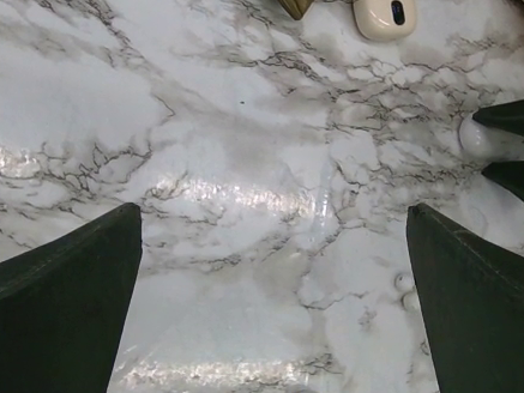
Query: Where does the cream charging case seen at <383, 1> sit, left or right, with respect to the gripper?
Result: right
Query: Along the line the hand is pointing, how far ahead of the fingertips does the cream charging case seen at <383, 1> lie in cm? Digits only.
Result: 22.4
